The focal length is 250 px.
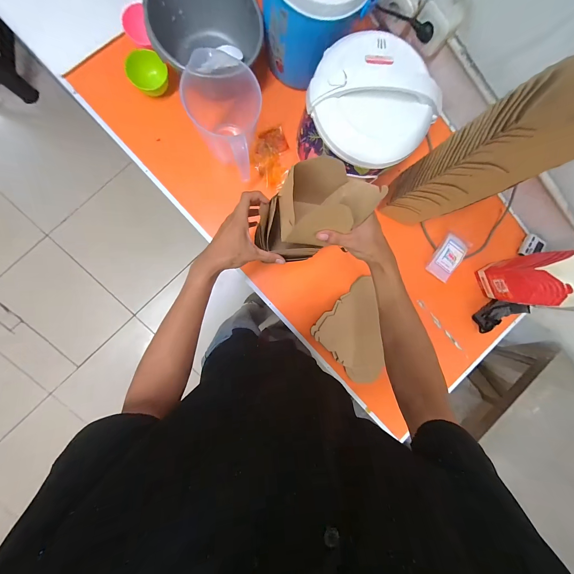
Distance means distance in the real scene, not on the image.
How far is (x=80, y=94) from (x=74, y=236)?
37.93 inches

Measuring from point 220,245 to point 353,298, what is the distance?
1.422 feet

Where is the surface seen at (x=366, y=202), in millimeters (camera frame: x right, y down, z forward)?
(129, -136, 402)

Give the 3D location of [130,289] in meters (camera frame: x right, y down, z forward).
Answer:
(-0.947, 0.016, 1.502)

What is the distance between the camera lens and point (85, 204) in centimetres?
127.3

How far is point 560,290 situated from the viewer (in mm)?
571

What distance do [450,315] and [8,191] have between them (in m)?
2.114

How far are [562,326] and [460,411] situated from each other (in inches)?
41.33

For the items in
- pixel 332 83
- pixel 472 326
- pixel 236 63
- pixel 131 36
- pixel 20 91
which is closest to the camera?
pixel 332 83

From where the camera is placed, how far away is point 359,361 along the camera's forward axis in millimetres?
731

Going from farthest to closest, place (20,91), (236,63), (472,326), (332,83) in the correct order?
(20,91)
(472,326)
(236,63)
(332,83)

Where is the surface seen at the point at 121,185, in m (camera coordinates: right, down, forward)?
(-0.888, -0.545, 1.329)

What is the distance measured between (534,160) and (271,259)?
1.665 ft

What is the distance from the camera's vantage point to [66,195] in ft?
4.745

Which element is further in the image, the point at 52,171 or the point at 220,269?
the point at 52,171

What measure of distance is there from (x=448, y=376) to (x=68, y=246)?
1.806 m

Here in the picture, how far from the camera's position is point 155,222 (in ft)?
4.871

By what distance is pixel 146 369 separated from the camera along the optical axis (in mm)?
371

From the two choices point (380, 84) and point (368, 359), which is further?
point (368, 359)

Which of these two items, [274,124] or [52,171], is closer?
[274,124]

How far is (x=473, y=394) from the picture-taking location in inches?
62.50

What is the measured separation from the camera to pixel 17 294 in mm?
1321

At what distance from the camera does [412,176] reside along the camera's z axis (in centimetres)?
55.7
